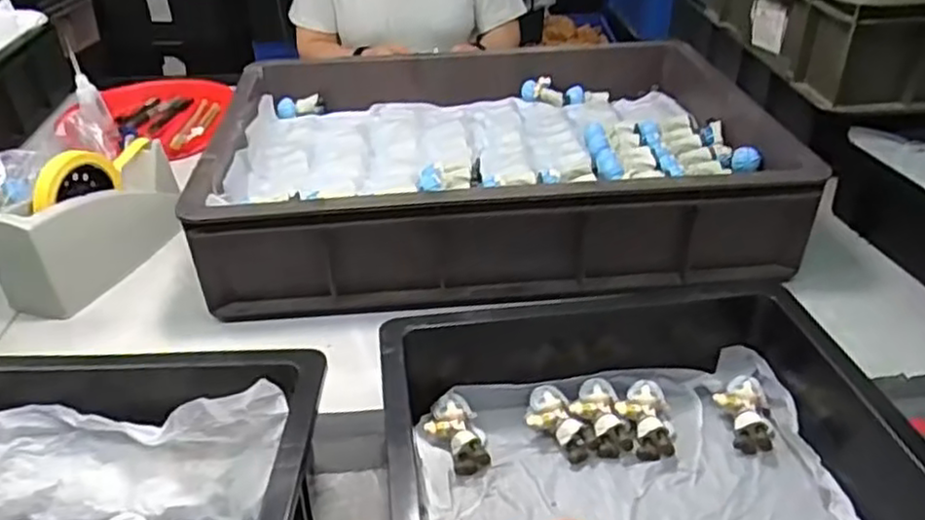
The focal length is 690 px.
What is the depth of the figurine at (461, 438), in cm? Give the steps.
Edge pixels: (435, 402), (485, 468)
Real size ≈ 6.2 cm
Size in the image = √((485 - 435)² + (468 - 402)²) = 83 px
Distance from the camera = focal length × real size / size in the image = 690 × 6.2 / 83 = 51.5 cm
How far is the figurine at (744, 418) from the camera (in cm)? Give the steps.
Edge pixels: (735, 377), (769, 450)
Real size ≈ 6.2 cm
Size in the image = √((769 - 735)² + (450 - 377)²) = 81 px
Distance from the camera = focal length × real size / size in the image = 690 × 6.2 / 81 = 52.8 cm
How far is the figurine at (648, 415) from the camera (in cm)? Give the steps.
Edge pixels: (633, 383), (658, 460)
Real size ≈ 6.2 cm
Size in the image = √((658 - 633)² + (460 - 383)²) = 81 px
Distance from the camera = focal length × real size / size in the image = 690 × 6.2 / 81 = 52.8 cm
